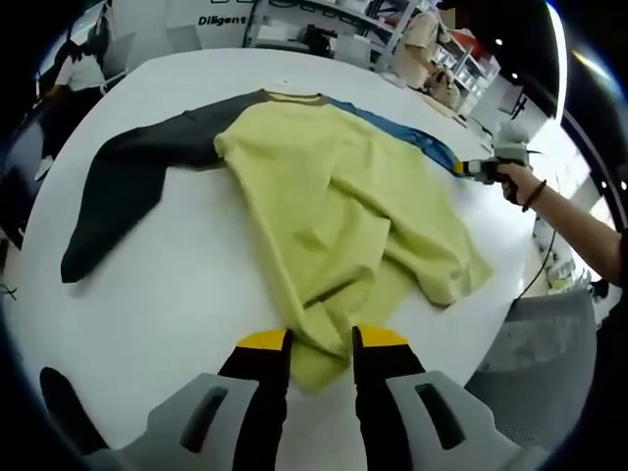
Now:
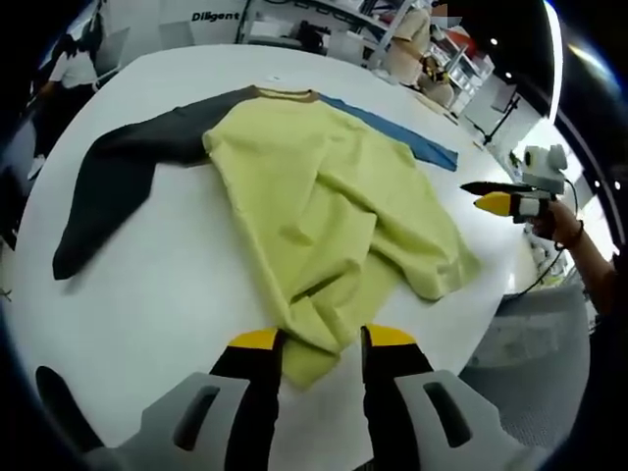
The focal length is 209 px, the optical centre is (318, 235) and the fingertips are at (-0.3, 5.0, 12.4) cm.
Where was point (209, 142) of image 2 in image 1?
[221, 146]
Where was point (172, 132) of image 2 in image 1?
[182, 136]
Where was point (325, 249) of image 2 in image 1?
[339, 254]
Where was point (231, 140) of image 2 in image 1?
[243, 144]
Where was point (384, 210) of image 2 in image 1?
[397, 215]
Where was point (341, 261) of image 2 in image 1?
[355, 267]
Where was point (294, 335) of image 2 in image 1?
[306, 339]
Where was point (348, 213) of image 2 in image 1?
[362, 218]
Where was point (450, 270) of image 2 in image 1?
[462, 275]
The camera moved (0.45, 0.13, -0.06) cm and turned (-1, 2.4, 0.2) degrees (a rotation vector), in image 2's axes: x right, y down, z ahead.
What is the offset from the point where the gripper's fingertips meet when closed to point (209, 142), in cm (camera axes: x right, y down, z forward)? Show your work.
In image 1: (221, 146)
Lens distortion: too large to triangulate
Estimated depth ~ 17.5 cm
Right of the camera ~ -11.0 cm
Down from the camera ~ -9.4 cm
Offset = (right, down, depth) - fingertips = (-11.0, -9.4, 17.5) - (-0.3, 5.0, 12.4) = (-10.7, -14.4, 5.1) cm
Would closing now pinch that exact spot? no
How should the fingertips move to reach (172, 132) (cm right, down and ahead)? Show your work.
In image 1: (182, 136)
Lens distortion: too large to triangulate
Estimated depth ~ 17.0 cm
Right of the camera ~ -16.5 cm
Down from the camera ~ -11.6 cm
Offset = (right, down, depth) - fingertips = (-16.5, -11.6, 17.0) - (-0.3, 5.0, 12.4) = (-16.2, -16.6, 4.6) cm
Would closing now pinch that exact spot? no
